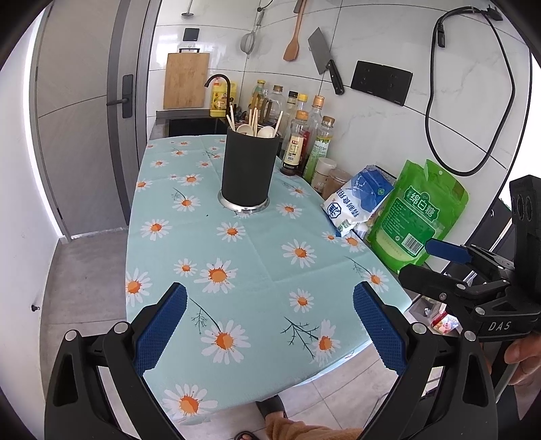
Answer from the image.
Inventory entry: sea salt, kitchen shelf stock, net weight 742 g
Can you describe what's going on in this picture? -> This is a kitchen with a counter or table covered in a pale blue-green floral cloth, with a black container of utensils, several bottles and two bags on it. Utensils, including a cleaver, hang on the pale wall, and a grey door is at the left. Gripper jaws with blue pads reach in from the bottom, and a hand and part of another dark device show at the right.
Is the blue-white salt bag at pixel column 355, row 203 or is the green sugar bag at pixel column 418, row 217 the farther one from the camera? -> It would be the blue-white salt bag.
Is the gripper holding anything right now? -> No, the gripper's jaws are open and empty.
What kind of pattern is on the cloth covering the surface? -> White daisies with orange-yellow centres
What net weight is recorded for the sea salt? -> The recorded net weight is 742 g.
